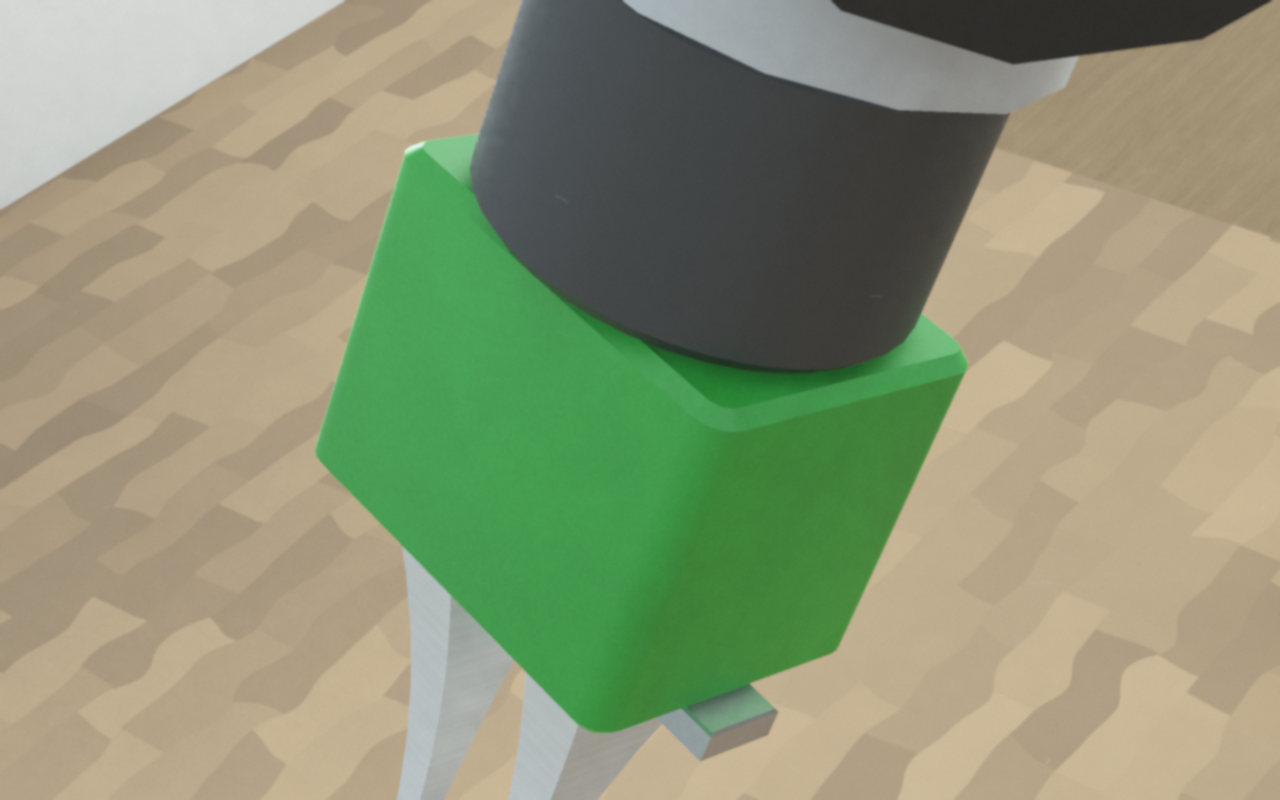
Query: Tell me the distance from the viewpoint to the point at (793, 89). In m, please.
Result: 0.329 m
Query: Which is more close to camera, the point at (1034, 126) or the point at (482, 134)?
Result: The point at (482, 134)
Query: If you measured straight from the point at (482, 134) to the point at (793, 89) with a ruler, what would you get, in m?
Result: 0.059 m
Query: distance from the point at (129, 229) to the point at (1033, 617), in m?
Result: 0.478 m
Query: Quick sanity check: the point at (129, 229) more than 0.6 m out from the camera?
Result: Yes
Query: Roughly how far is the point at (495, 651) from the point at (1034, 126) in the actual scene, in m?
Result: 2.534 m
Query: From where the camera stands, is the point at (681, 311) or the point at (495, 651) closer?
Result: The point at (681, 311)
